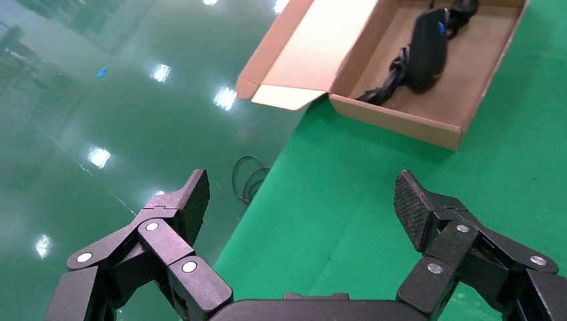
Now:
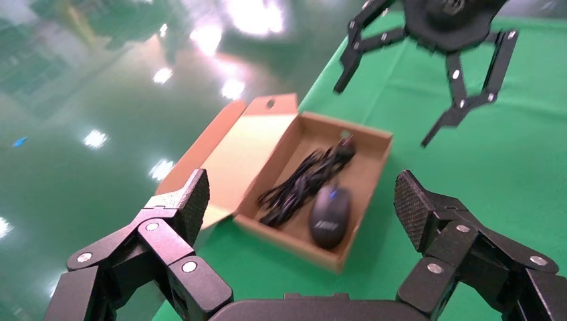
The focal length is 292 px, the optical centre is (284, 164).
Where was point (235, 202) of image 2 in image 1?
[328, 80]
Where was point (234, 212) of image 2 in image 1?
[328, 92]
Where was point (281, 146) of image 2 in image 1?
[378, 12]
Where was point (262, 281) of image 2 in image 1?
[362, 161]
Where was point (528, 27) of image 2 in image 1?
out of view
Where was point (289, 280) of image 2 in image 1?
[393, 160]
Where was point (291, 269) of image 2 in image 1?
[395, 149]
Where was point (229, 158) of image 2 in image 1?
[314, 37]
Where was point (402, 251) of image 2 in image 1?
[541, 123]
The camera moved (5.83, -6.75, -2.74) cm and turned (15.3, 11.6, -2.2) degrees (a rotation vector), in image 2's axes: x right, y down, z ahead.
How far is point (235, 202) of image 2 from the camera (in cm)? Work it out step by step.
Same point in image 1: (328, 80)
Lens distortion: small
Without the rotation = (328, 80) rotated by (-15.3, -11.6, 2.2) degrees = (269, 161)
Shift in y = 161 - 202 = -41 px
Pixels from centre = 161 - 164 = -3 px
Depth = (focal length · move down - pixels from centre · move ahead) / shift = (292 · (-6.75) - (-3) · (-2.74)) / (-41) = (-1971 - 8.22) / (-41) = -1979.22 / (-41) = 48.3 cm
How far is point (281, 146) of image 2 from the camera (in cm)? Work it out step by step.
Same point in image 1: (378, 12)
Lens distortion: small
Without the rotation = (378, 12) rotated by (-15.3, -11.6, 2.2) degrees = (314, 107)
Shift in y = 107 - 146 = -39 px
Pixels from centre = 107 - 164 = -57 px
Depth = (focal length · move down - pixels from centre · move ahead) / shift = (292 · (-6.75) - (-57) · (-2.74)) / (-39) = (-1971 - 156.18) / (-39) = -2127.18 / (-39) = 54.5 cm
